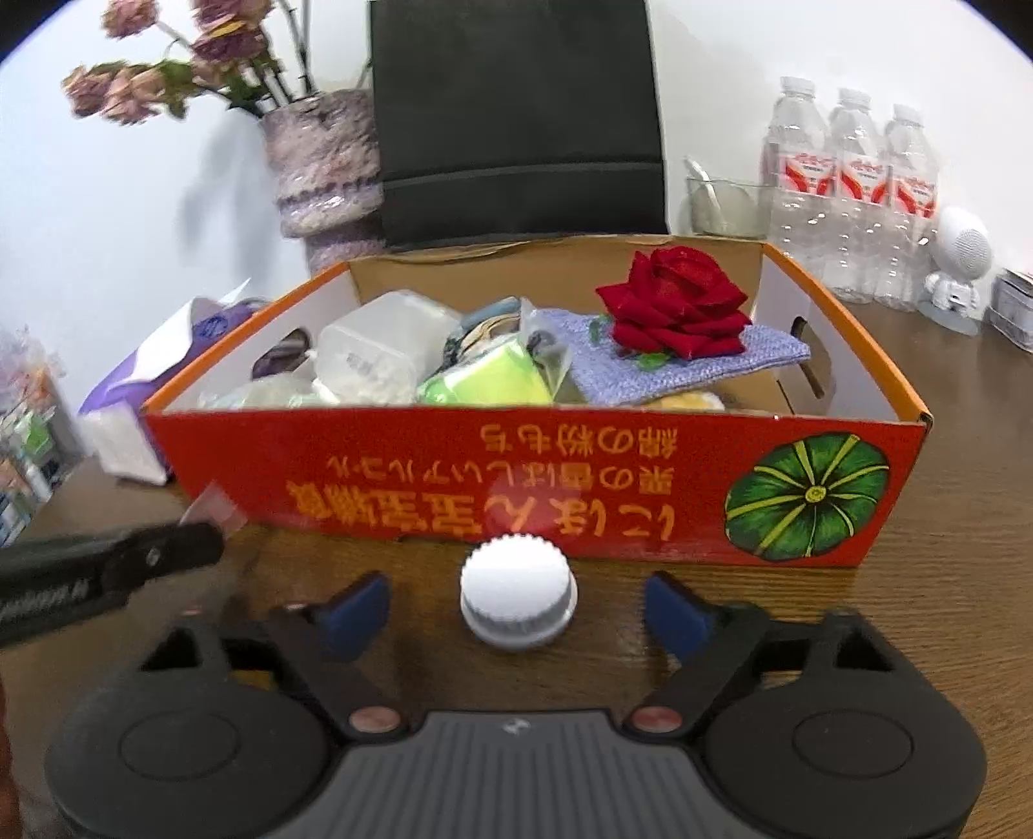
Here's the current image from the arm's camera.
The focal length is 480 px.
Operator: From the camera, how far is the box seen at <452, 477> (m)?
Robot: 0.161 m.
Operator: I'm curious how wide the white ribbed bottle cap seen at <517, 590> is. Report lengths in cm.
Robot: 4.0 cm.
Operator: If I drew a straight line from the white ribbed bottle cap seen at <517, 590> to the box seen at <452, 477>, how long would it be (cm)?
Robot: 4.3 cm.
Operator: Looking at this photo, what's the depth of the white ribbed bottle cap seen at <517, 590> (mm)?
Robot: 153 mm.
